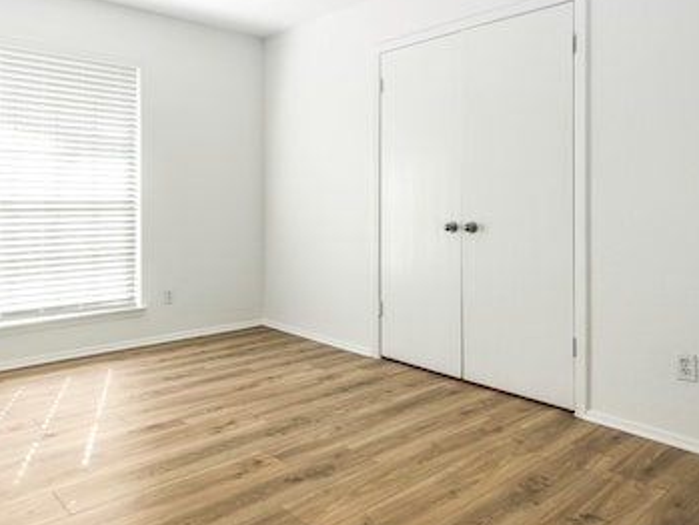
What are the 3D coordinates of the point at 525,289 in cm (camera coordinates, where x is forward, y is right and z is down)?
(333, 96, 13)

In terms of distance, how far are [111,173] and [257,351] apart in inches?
68.6

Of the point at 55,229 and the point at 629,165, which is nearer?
the point at 629,165

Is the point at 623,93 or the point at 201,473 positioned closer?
the point at 201,473

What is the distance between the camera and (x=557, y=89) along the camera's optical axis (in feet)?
10.1

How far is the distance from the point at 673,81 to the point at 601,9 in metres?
0.53

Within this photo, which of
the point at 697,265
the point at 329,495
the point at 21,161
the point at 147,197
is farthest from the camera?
the point at 147,197

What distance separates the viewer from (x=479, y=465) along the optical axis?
2.55m

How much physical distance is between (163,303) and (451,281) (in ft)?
7.33

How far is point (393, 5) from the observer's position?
12.4 feet

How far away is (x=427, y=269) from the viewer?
3817 mm

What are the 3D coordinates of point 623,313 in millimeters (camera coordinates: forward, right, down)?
(3001, 1319, 230)

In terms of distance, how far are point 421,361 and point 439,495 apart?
5.45 feet

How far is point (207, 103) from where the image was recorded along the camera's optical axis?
14.6 ft

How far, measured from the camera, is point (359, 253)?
4.24 metres

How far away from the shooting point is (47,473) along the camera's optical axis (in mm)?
2212

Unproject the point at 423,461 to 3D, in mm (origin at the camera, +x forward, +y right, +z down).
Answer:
(2548, 291, 841)

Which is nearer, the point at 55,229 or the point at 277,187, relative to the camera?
the point at 55,229

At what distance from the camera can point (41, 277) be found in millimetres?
3595

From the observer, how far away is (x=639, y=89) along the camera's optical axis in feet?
9.30

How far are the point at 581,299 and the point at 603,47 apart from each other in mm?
1297

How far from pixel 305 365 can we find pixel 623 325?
192 centimetres

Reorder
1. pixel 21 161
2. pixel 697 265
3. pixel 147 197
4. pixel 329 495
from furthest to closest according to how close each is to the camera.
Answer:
pixel 147 197
pixel 21 161
pixel 697 265
pixel 329 495
